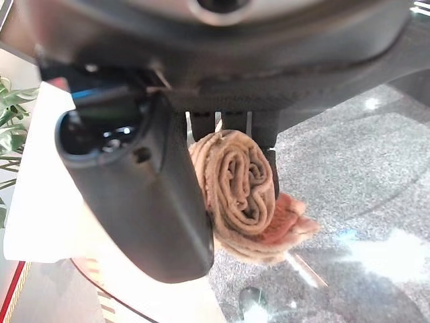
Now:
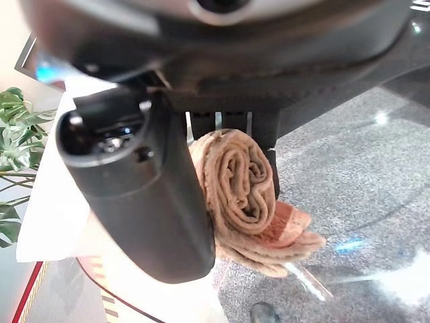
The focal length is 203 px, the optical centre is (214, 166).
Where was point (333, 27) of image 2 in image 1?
on the gripper
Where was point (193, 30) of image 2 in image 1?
on the gripper
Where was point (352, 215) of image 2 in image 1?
[339, 207]
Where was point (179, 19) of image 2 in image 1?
on the gripper
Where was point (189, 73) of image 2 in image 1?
on the gripper
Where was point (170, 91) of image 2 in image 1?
on the gripper
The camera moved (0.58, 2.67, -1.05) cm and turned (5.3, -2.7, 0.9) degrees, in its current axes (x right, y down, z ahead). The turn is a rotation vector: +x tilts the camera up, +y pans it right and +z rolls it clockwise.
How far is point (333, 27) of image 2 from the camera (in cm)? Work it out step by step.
Match in image 1: it moves with the camera, so can't triangulate
Depth ≈ 4.9 cm
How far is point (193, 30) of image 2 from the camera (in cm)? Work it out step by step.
Match in image 1: it moves with the camera, so can't triangulate
Depth ≈ 3.9 cm
